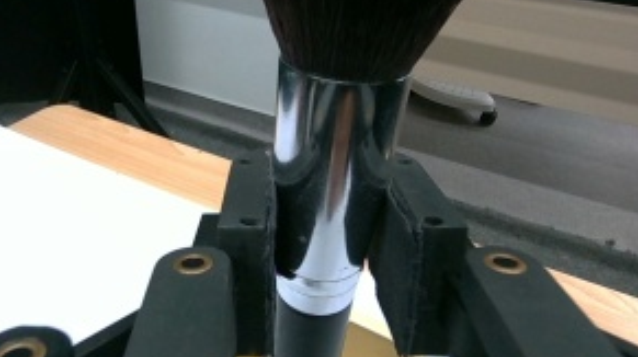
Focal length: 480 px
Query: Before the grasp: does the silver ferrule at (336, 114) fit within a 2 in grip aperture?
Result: yes
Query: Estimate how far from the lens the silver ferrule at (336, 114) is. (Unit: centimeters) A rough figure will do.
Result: 8 cm
